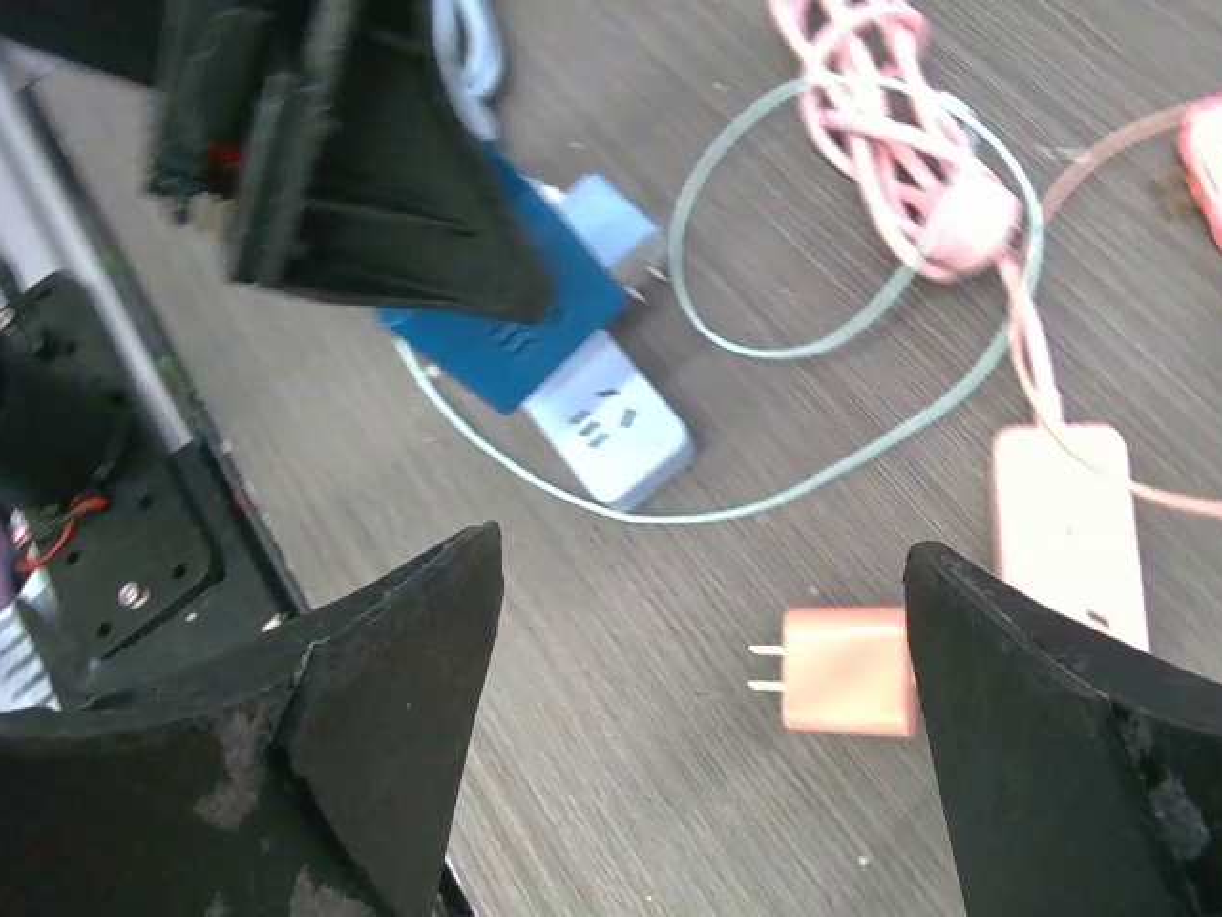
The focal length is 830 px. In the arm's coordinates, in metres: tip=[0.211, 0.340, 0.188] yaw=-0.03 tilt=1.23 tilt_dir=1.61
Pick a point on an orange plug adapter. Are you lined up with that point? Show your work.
Orange plug adapter: pixel (844, 686)
Spot straight below the gripper: (781, 651)
Offset right in the image ≈ 0.021 m
Offset up in the image ≈ -0.012 m
Image right, in the arm's axes = (cos(yaw), sin(yaw)) = (cos(-0.03), sin(-0.03)) = (1.000, -0.030)
Image up, in the arm's axes = (-sin(yaw), cos(yaw)) = (0.030, 1.000)
Move = offset right × image right + offset up × image up = 0.021 × (1.000, -0.030) + (-0.012) × (0.030, 1.000) = (0.021, -0.013) m
Goal = tip + move = (0.211, 0.340) + (0.021, -0.013) = (0.232, 0.327) m
Length of the move = √(0.021² + (-0.013)²) = 0.025 m
Lined up (within 0.02 m)? 0.025 ≥ 0.02, so no
